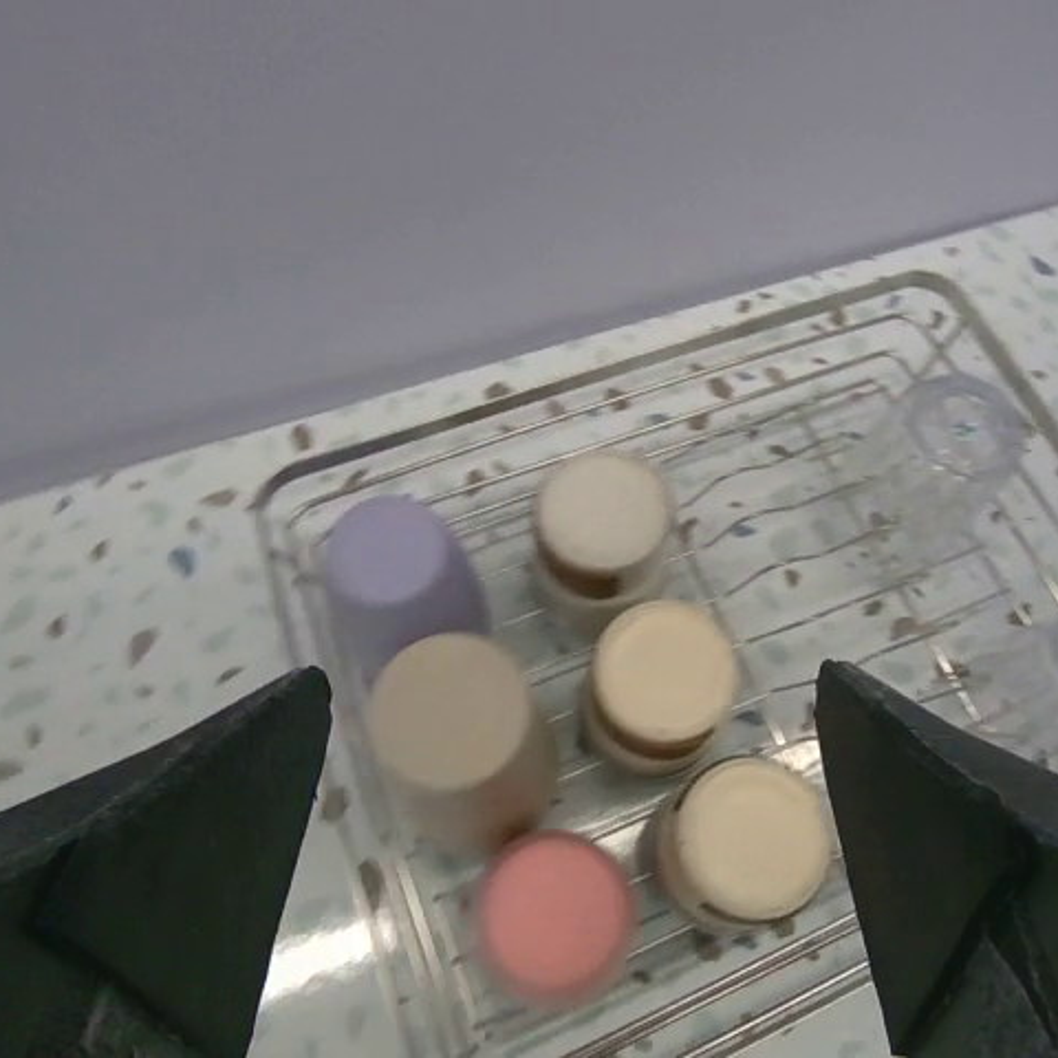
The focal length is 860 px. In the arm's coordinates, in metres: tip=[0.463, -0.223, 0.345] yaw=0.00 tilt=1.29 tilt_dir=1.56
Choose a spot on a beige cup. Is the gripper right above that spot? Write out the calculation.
Beige cup: at (459, 737)
Going straight down, the gripper lands at: (568, 827)
Error right in the image ~ -0.041 m
Error up in the image ~ 0.028 m
Image right, in the arm's axes = (cos(yaw), sin(yaw)) = (cos(0.00), sin(0.00)) = (1.000, 0.000)
Image up, in the arm's axes = (-sin(yaw), cos(yaw)) = (0.000, 1.000)
Move = error right * image right + error up * image up = -0.041 * (1.000, 0.000) + 0.028 * (0.000, 1.000) = (-0.041, 0.028) m
Goal = tip + move = (0.463, -0.223) + (-0.041, 0.028) = (0.422, -0.195) m
Distance to move = sqrt((-0.041)**2 + 0.028**2) = 0.050 m
Lined up (within 0.02 m)? 0.050 >= 0.02, so no
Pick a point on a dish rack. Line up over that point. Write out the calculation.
Dish rack: at (748, 413)
Going straight down, the gripper lands at: (568, 827)
Error right in the image ~ 0.113 m
Error up in the image ~ 0.281 m
Image right, in the arm's axes = (cos(yaw), sin(yaw)) = (cos(0.00), sin(0.00)) = (1.000, 0.000)
Image up, in the arm's axes = (-sin(yaw), cos(yaw)) = (0.000, 1.000)
Move = error right * image right + error up * image up = 0.113 * (1.000, 0.000) + 0.281 * (0.000, 1.000) = (0.113, 0.281) m
Goal = tip + move = (0.463, -0.223) + (0.113, 0.281) = (0.576, 0.058) m
Distance to move = sqrt(0.113**2 + 0.281**2) = 0.303 m
Lined up already (within 0.02 m)? 0.303 >= 0.02, so no
